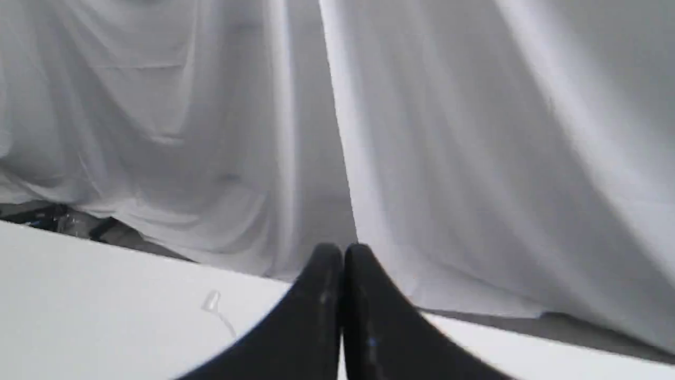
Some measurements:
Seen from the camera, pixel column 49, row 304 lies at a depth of 0.60 m.
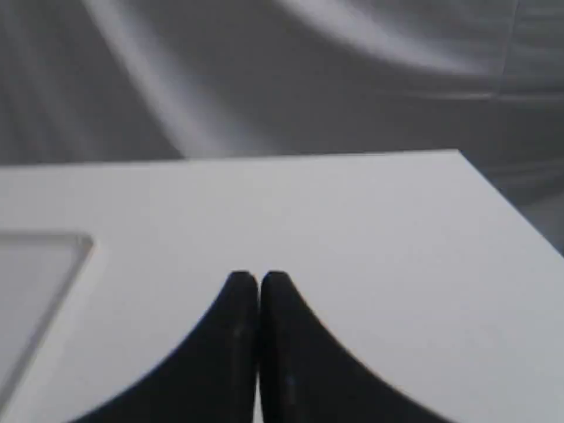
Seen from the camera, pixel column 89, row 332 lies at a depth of 0.40 m.
